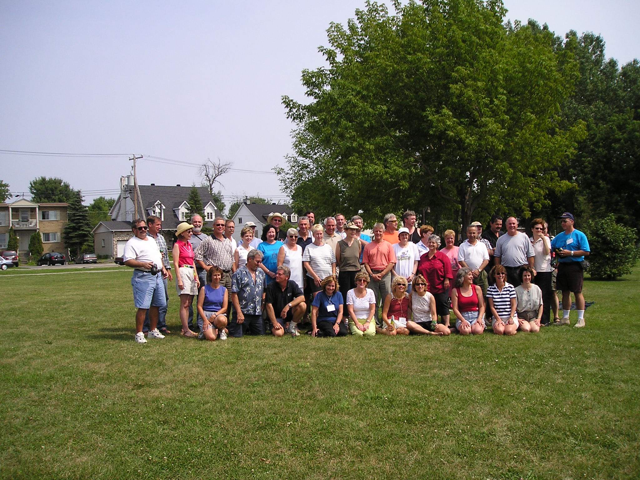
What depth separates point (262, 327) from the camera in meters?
8.02

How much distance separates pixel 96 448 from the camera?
3855 mm

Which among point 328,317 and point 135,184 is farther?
point 135,184

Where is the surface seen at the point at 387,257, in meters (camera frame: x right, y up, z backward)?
(1.11, -0.28, -8.34)

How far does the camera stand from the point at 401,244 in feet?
27.8

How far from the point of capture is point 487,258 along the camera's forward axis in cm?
835

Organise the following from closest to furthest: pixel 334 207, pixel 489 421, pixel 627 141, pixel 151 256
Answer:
pixel 489 421 → pixel 151 256 → pixel 334 207 → pixel 627 141

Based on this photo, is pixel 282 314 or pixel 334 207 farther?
pixel 334 207

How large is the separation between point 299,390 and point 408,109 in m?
15.3

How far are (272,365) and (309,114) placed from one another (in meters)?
15.2

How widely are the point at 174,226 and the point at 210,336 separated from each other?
56.9 m

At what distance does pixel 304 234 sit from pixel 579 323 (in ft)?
15.6

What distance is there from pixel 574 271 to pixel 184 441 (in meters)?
7.01

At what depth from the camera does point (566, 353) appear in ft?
20.9

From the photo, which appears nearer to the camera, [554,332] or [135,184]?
[554,332]

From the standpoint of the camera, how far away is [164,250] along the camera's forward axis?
29.1 feet

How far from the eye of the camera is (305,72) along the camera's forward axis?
19.2 meters

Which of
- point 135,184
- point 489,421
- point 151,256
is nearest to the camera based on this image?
point 489,421

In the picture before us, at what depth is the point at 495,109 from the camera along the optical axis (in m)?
17.1

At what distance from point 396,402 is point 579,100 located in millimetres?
40493

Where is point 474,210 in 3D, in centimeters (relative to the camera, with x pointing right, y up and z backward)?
(641, 122, -2114)

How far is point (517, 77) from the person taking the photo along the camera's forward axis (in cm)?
1744

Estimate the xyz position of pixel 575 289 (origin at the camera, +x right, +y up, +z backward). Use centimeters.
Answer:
(421, -82, -843)
